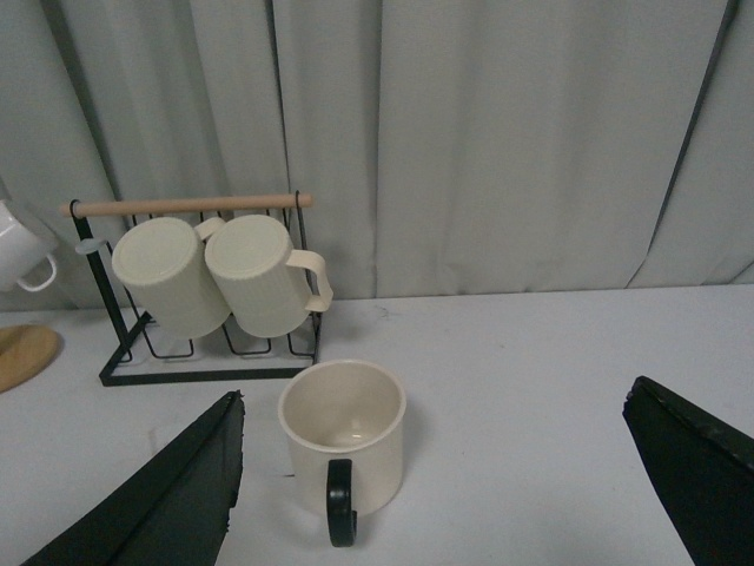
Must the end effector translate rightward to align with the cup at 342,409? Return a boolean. False
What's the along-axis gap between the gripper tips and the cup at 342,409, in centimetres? 22.3 cm
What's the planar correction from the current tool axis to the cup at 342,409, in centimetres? Left by 3.9 cm and down by 22.4 cm
